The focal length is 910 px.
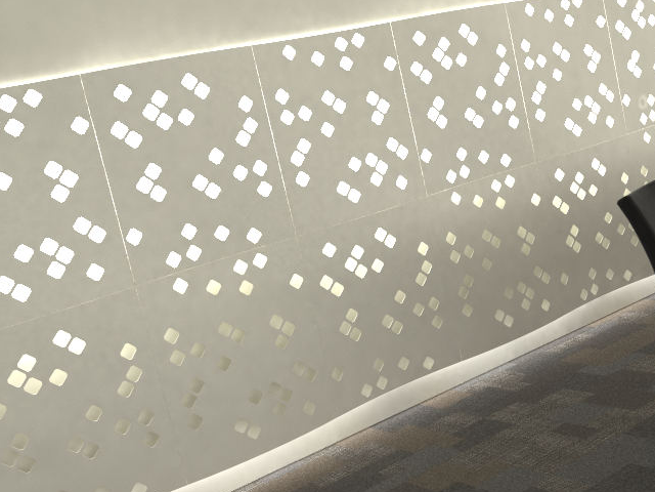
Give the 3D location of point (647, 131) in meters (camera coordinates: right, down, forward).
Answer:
(1.46, -0.52, 4.14)

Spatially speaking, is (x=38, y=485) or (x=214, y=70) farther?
(x=214, y=70)

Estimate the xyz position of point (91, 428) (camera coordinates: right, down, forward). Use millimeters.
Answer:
(-700, 542, 2690)

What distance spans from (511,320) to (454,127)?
0.83 meters

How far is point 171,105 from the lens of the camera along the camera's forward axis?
2825mm

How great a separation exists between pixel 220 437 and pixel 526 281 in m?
1.46

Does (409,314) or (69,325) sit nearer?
(69,325)

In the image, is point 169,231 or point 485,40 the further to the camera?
point 485,40

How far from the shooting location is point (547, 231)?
3.75 m

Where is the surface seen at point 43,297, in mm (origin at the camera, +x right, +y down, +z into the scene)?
(-812, 148, 2595)

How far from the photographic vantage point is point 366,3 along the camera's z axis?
333 cm

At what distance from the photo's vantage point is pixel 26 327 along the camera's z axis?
8.42ft

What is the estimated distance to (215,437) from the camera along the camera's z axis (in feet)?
9.51

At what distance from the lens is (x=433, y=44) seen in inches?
134

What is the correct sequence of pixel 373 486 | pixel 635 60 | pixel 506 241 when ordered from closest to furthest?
pixel 373 486
pixel 506 241
pixel 635 60

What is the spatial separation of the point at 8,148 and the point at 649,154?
2.84m

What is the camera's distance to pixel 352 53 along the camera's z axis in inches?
128

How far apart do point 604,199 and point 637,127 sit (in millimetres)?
411

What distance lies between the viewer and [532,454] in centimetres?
275

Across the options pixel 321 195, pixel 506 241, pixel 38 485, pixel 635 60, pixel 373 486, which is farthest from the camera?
pixel 635 60

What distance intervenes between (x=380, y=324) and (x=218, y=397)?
0.69 metres

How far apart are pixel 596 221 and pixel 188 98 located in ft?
6.39

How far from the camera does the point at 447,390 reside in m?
3.52
